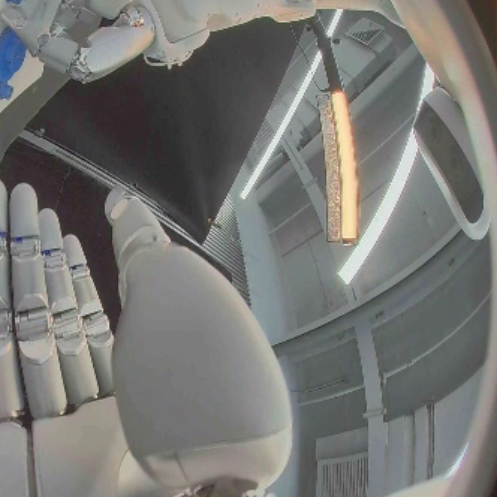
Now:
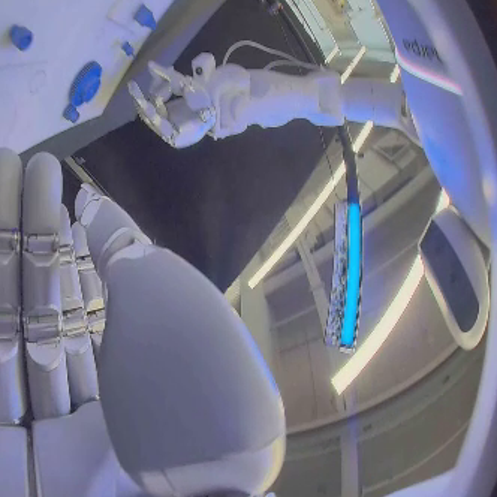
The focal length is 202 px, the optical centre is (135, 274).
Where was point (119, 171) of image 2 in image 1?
[82, 126]
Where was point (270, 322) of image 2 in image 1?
[268, 228]
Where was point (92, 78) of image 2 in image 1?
[13, 44]
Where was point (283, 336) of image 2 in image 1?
[284, 238]
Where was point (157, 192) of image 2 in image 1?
[127, 132]
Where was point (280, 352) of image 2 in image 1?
[283, 255]
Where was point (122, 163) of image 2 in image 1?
[83, 117]
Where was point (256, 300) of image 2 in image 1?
[251, 209]
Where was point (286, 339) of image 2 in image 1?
[287, 241]
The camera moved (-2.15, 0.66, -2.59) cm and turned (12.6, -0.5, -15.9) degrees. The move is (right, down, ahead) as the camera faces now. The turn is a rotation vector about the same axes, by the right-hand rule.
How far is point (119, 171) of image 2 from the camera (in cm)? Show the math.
In image 1: (82, 126)
Lens distortion: too large to triangulate
Depth by eye ≈ 98.6 cm
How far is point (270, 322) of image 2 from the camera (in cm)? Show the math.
In image 1: (268, 228)
Lens distortion: too large to triangulate
Depth by eye ≈ 255.9 cm
